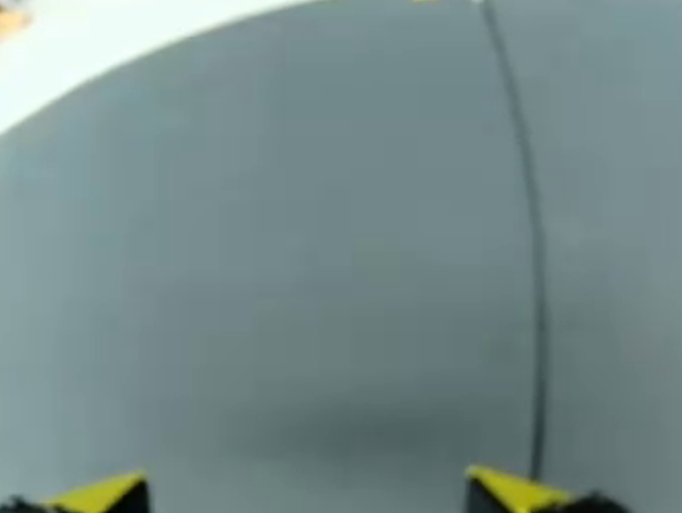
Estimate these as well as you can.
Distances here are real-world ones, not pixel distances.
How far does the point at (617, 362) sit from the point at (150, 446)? ~29.8 cm.
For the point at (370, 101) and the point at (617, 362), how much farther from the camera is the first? ~7.5 cm.
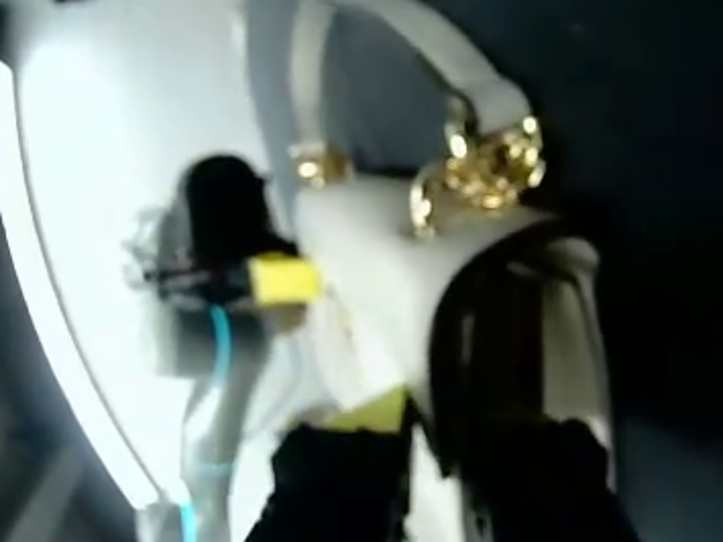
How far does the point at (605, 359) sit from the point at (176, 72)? ~287.3 cm.
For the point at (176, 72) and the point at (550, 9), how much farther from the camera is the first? ~229.1 cm.
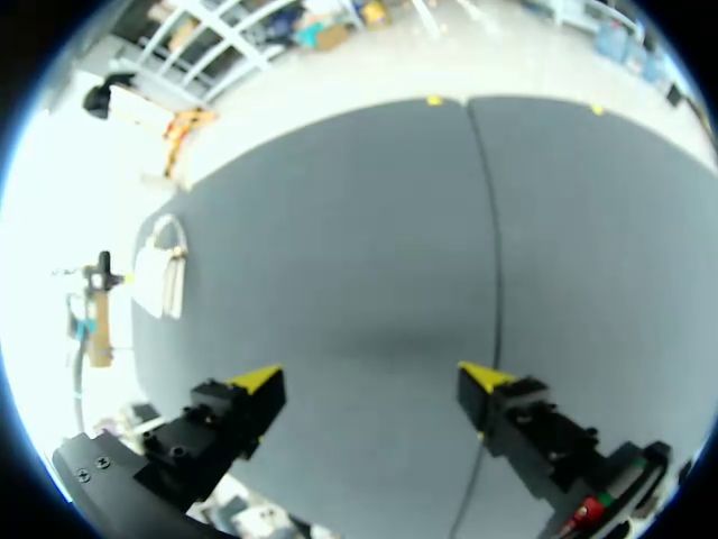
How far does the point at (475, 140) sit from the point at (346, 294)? ~23.4 cm.
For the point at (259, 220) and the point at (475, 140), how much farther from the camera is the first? ~9.7 cm.
